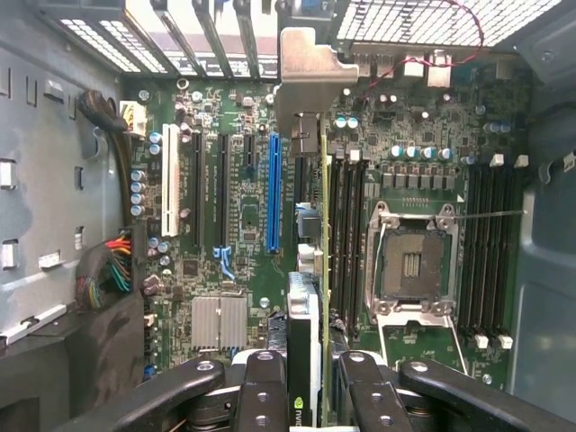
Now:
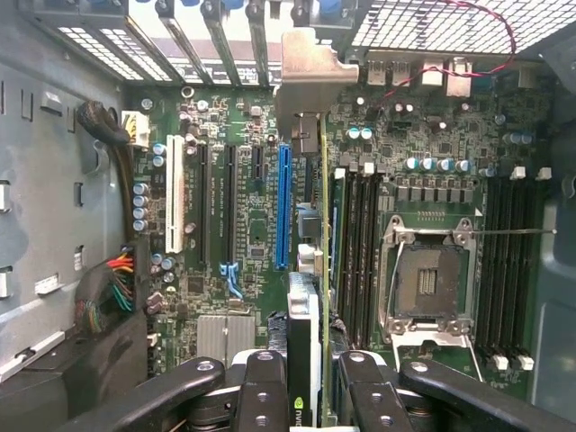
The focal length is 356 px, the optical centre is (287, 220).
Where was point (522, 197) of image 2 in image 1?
[502, 183]
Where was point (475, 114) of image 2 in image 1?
[457, 105]
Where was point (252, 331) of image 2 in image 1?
[244, 312]
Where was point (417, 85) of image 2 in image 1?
[400, 77]
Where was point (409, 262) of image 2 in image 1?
[394, 246]
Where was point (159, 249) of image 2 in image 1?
[156, 233]
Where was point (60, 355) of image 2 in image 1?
[62, 325]
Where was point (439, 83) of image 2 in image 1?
[420, 74]
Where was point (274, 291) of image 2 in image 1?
[266, 273]
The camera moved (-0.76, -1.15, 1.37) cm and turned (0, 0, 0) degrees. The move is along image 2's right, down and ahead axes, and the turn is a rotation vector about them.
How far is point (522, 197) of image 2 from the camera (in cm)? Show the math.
Same point in image 1: (502, 183)
Lens distortion: small
Corrected for the turn = (502, 183) rotated by (0, 0, 0) degrees = (502, 183)
Parallax in x = 502 - 522 = -20 px
Pixels from centre = 502 - 287 = 215 px
Depth = (focal length * move right - pixels from centre * move ahead) / parallax = (356 * (-0.76) - 215 * 1.37) / (-20) = (-270.56 - 294.55) / (-20) = -565.11 / (-20) = 28.3 cm
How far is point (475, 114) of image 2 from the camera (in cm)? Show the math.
Same point in image 1: (457, 105)
Lens distortion: small
Corrected for the turn = (457, 105) rotated by (0, 0, 0) degrees = (457, 105)
Parallax in x = 457 - 475 = -18 px
Pixels from centre = 457 - 287 = 170 px
Depth = (focal length * move right - pixels from centre * move ahead) / parallax = (356 * (-0.76) - 170 * 1.37) / (-18) = (-270.56 - 232.9) / (-18) = -503.46 / (-18) = 28.0 cm
